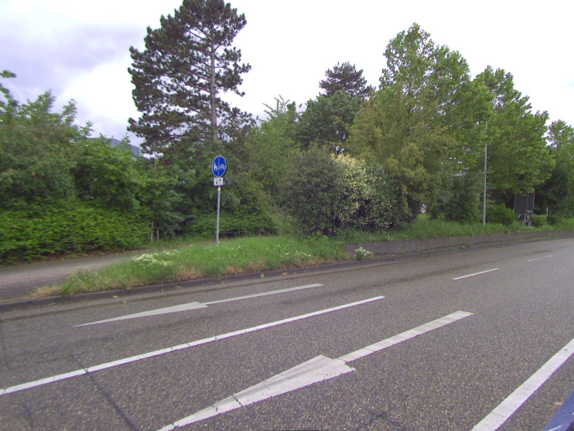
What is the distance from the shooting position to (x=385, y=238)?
13.5 meters

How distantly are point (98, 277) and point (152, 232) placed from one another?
367 inches

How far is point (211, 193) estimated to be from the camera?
60.7 feet

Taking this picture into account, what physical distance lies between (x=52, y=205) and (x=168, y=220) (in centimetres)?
675

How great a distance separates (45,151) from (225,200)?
8.36 metres

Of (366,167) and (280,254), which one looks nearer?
(280,254)

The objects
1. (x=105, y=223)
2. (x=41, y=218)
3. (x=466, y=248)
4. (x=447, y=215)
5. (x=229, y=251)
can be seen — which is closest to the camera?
(x=229, y=251)

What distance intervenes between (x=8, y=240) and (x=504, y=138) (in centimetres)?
2506

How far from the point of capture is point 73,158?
1254cm

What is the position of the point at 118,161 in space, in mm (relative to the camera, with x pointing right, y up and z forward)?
(-5917, 1835, 12755)

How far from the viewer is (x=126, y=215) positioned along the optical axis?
1382 cm

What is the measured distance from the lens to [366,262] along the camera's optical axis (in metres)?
11.9

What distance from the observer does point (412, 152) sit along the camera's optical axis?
575 inches

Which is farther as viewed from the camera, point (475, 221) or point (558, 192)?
point (558, 192)

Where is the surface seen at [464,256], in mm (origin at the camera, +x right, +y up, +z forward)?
(6761, -1518, 13271)

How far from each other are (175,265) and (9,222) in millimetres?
5528

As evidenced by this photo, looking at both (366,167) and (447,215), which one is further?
(447,215)

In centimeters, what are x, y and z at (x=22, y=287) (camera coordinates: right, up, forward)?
(-507, -133, 708)

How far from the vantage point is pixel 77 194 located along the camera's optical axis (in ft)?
43.2

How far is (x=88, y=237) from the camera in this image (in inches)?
486

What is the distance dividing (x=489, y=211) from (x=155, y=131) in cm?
2123

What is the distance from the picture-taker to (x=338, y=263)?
36.3ft

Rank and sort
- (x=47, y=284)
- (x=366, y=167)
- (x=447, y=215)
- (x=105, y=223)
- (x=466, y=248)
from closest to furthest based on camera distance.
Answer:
(x=47, y=284) < (x=105, y=223) < (x=366, y=167) < (x=466, y=248) < (x=447, y=215)
